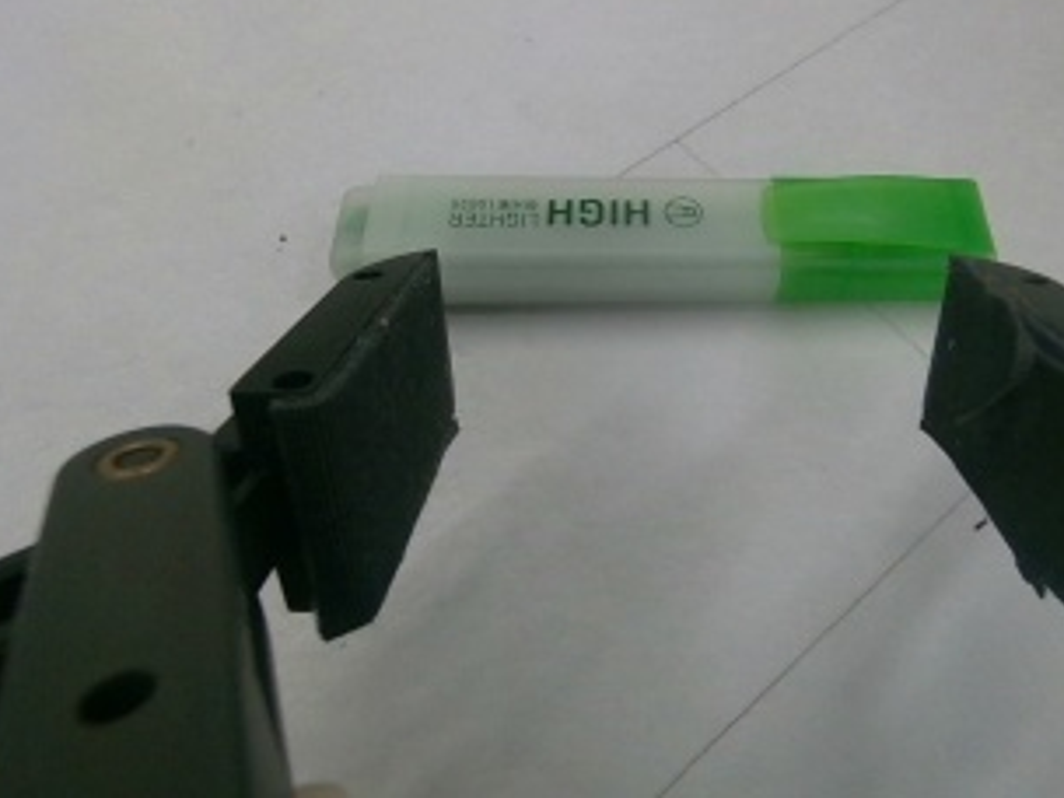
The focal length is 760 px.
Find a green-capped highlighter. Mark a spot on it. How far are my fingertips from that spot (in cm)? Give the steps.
Where the fingertips would meet: at (674, 345), depth: about 10.8 cm
Green-capped highlighter: at (544, 239), depth: about 13.8 cm
Forward = object depth - fingertip depth = 13.8 - 10.8 = 3.0 cm
Right of the fingertips: about -2.2 cm
Down from the fingertips: about -2.0 cm
Straight-line distance = sqrt(forward^2 + right^2 + down^2) = sqrt(3.0^2 + (-2.2)^2 + (-2.0)^2) = 4.2 cm
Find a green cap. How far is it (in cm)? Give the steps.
Position in the image: (869, 232)
Edges: (771, 238), (992, 238)
Size in pixels = 992 - 771 = 221 px
Real size: about 4.1 cm
Distance from the camera = focal length * real size / size in pixels = 760 * 4.1 / 221 = 14.1 cm
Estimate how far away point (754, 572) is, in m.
0.122
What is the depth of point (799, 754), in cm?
10.9
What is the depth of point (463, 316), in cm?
14.5
